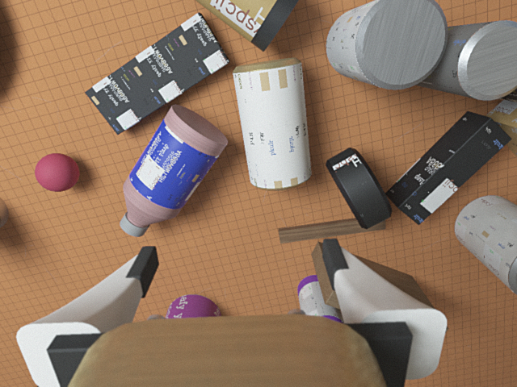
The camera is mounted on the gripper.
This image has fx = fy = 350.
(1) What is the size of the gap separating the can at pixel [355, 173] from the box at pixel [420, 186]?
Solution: 11 mm.
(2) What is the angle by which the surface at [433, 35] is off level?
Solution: 0 deg.
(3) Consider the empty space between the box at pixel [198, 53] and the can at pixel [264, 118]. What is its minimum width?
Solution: 10 mm.
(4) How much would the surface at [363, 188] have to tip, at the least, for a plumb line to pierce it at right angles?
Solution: 23 deg.
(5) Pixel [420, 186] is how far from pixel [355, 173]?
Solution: 89 mm.
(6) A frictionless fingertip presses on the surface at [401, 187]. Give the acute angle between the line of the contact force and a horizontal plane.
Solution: 0 deg.
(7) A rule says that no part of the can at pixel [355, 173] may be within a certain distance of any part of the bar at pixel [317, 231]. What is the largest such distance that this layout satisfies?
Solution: 23 mm.
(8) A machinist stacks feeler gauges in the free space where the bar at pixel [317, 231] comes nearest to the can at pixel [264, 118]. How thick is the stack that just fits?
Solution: 75 mm.
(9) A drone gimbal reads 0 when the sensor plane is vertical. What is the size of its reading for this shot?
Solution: 68 deg.
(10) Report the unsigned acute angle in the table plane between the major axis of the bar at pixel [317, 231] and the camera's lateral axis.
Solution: 9 deg.
